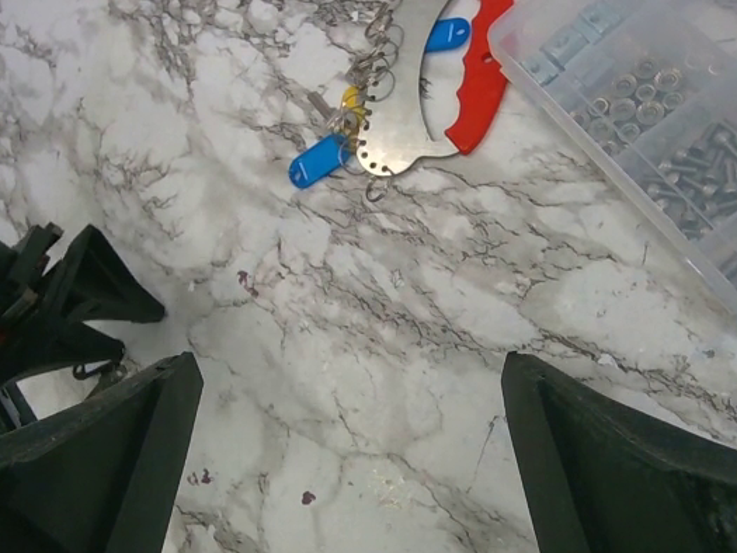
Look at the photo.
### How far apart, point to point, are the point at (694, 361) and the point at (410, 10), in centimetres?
Roughly 27.3 cm.

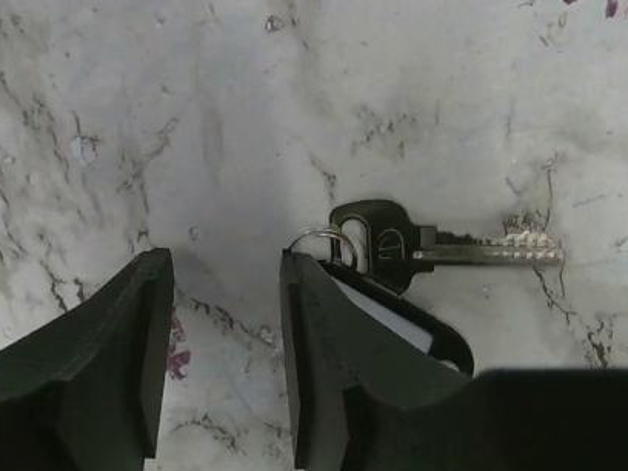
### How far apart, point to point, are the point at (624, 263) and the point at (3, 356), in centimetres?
Roughly 14.1 cm.

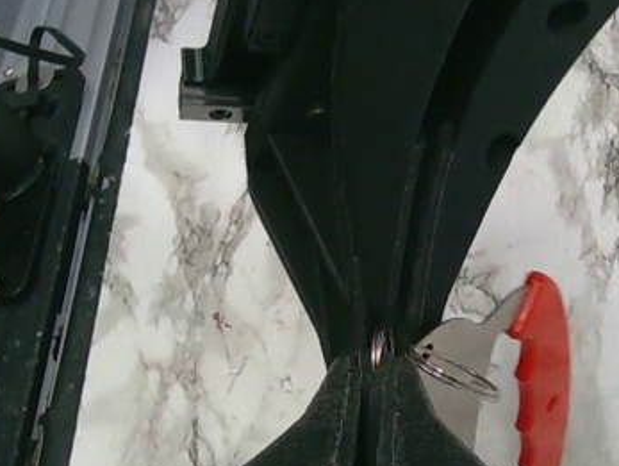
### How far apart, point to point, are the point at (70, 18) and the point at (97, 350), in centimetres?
Roughly 32.6 cm.

